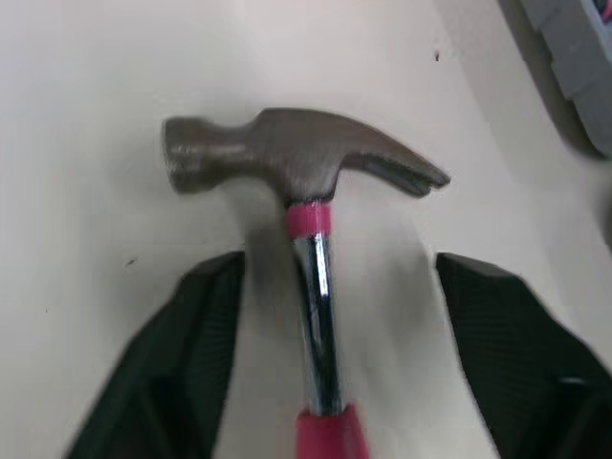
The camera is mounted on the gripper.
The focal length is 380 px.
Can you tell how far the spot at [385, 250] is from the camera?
approximately 4.2 inches
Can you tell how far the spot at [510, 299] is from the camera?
approximately 2.8 inches
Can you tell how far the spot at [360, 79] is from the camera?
approximately 4.6 inches
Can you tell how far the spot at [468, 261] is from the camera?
approximately 3.6 inches
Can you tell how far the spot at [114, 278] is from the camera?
approximately 3.7 inches
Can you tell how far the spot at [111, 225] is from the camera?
approximately 3.8 inches
